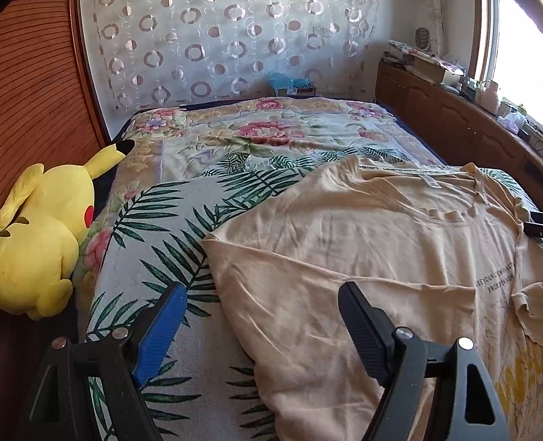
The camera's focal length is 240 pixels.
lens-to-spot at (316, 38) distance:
144 cm
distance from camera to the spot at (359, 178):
23 cm
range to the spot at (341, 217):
19 cm
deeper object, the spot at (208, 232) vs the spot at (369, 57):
the spot at (369, 57)
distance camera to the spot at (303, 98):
122 cm
